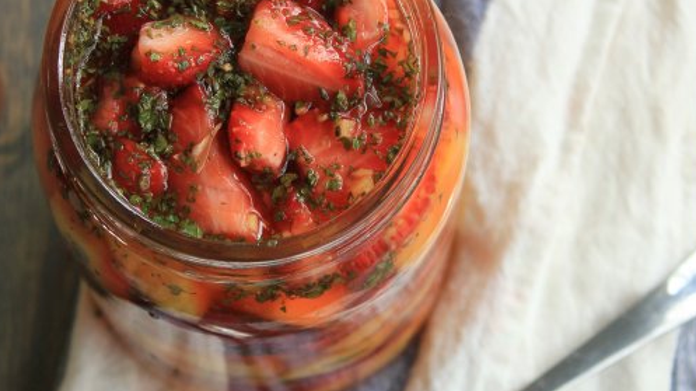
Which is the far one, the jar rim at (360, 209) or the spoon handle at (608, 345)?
The spoon handle
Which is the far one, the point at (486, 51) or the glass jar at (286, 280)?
The point at (486, 51)
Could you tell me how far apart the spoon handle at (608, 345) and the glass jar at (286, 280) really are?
Approximately 4 inches
